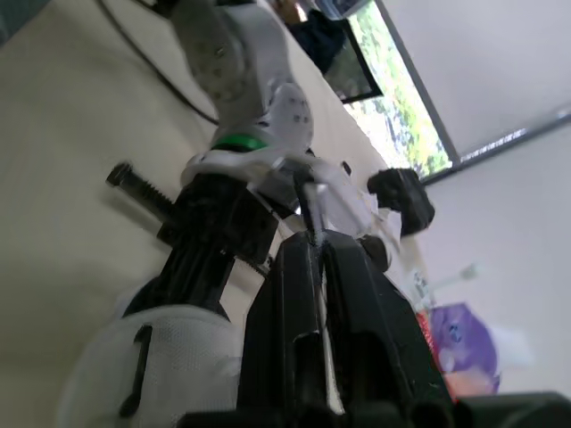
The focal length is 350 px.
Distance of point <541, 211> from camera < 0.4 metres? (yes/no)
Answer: no
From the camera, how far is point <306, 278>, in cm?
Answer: approx. 7 centimetres
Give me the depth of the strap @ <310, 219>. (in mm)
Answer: approx. 98 millimetres
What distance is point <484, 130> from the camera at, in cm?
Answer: approx. 107 centimetres
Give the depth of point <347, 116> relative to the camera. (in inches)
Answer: approx. 30 inches
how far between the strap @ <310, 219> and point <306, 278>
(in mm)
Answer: approx. 27 millimetres
